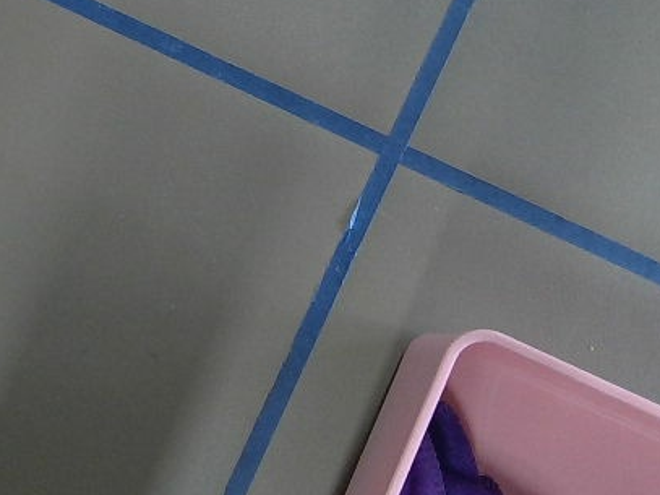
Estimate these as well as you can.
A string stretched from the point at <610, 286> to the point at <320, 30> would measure 19.0 centimetres.
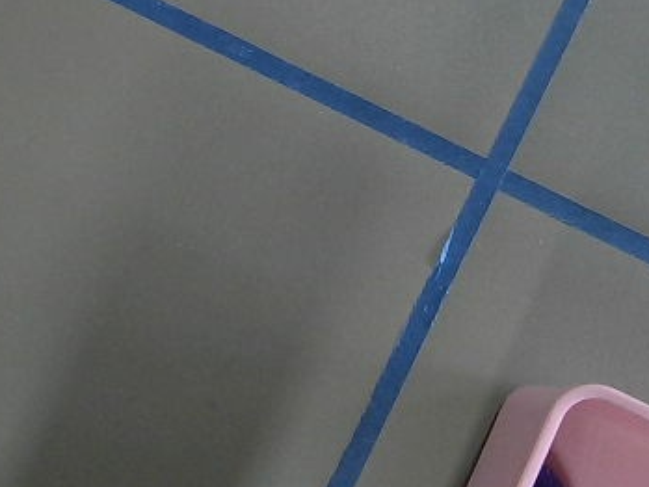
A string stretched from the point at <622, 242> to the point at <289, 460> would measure 16.8 centimetres.
